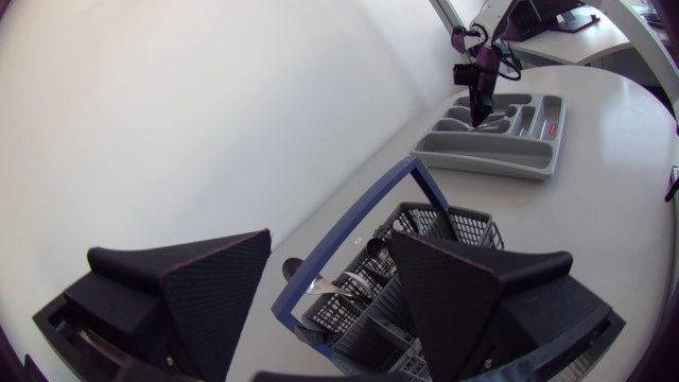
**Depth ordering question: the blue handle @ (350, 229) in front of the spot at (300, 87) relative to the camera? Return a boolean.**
True

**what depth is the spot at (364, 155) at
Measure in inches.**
33in

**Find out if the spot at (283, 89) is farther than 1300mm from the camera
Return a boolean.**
False

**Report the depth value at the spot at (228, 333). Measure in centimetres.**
6cm

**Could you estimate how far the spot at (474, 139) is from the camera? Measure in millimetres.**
470mm

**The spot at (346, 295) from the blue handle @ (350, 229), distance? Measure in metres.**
0.13m

